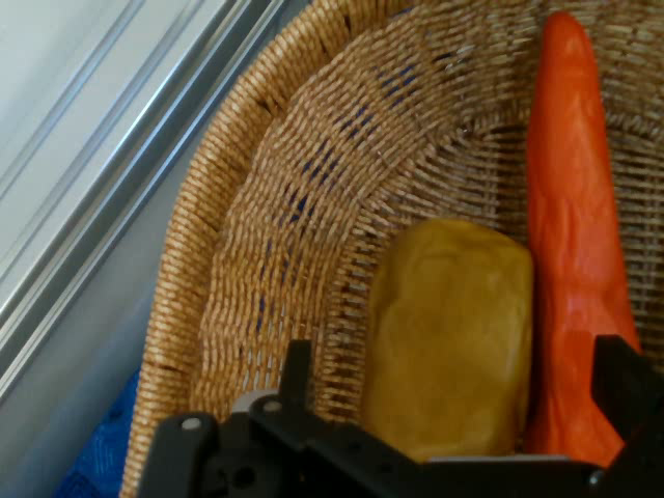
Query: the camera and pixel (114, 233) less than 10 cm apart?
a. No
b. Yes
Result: a
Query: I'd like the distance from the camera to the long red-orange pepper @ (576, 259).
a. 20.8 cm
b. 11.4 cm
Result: a
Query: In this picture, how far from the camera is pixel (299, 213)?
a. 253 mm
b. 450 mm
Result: a
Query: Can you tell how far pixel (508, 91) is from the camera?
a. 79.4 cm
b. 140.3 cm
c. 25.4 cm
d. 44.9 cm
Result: c
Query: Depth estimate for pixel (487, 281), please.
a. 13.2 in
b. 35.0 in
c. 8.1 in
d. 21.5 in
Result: c
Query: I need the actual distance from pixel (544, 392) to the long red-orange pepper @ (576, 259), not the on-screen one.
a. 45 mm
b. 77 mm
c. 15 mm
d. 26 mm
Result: a
